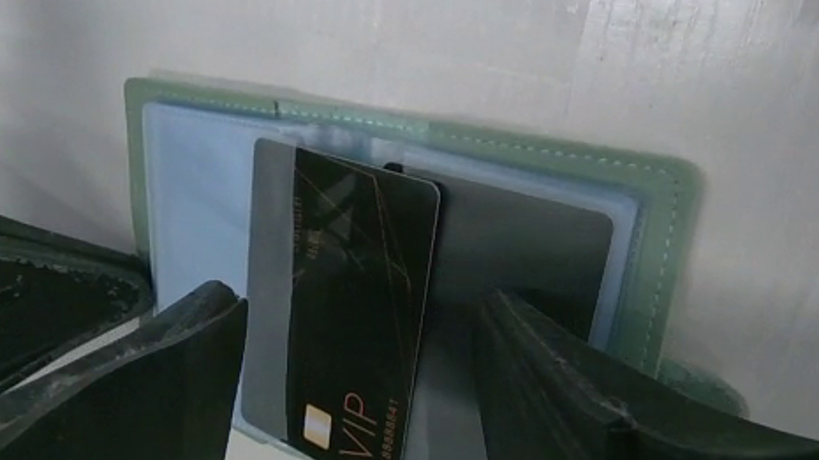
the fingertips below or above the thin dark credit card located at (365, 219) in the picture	below
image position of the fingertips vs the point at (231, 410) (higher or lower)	higher
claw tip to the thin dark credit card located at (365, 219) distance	1.0 in
